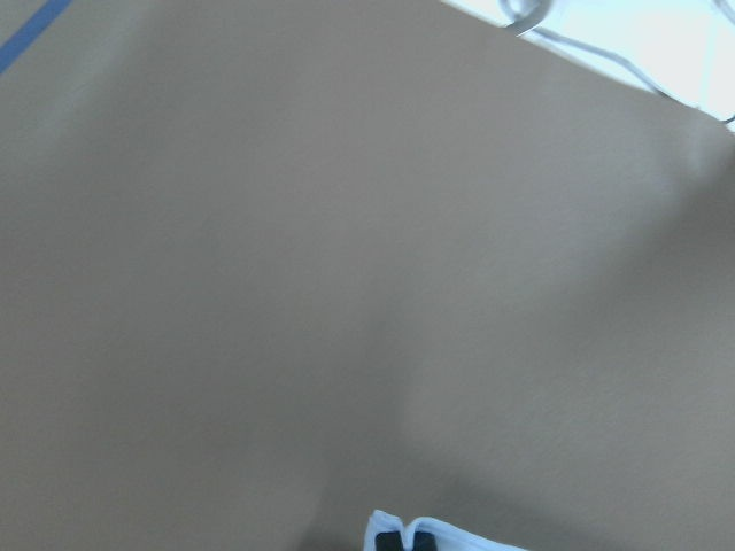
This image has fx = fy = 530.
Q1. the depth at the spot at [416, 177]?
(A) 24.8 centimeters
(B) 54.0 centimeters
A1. A

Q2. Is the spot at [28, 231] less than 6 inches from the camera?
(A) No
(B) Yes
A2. A

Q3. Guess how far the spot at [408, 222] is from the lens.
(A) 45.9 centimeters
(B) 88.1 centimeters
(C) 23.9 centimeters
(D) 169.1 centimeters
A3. C

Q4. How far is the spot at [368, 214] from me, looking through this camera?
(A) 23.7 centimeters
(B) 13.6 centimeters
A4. A

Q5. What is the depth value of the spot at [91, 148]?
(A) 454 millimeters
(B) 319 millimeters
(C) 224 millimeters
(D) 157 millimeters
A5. C

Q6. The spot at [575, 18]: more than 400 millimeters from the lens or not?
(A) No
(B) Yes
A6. A

